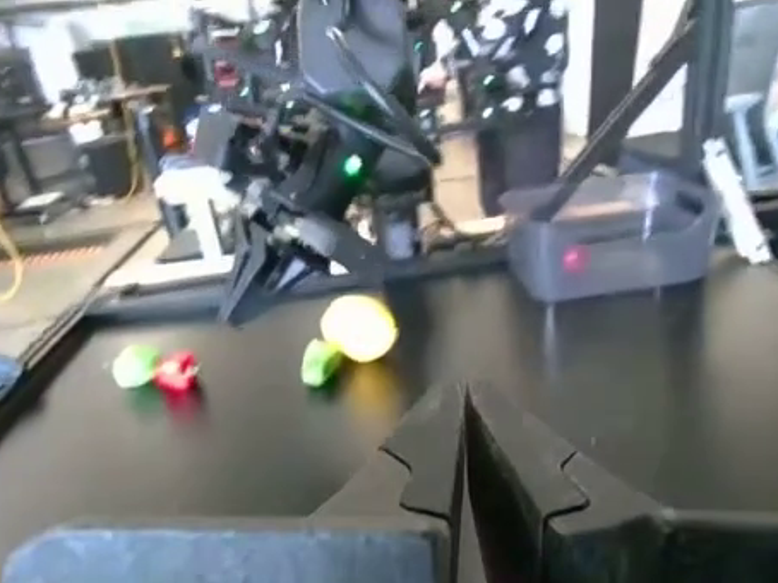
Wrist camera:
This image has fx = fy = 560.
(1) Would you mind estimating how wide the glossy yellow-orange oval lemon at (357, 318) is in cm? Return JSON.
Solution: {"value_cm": 6.4}
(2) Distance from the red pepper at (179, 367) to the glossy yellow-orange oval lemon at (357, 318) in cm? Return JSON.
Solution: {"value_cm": 15.5}
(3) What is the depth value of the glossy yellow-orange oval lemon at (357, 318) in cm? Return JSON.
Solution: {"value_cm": 46.7}
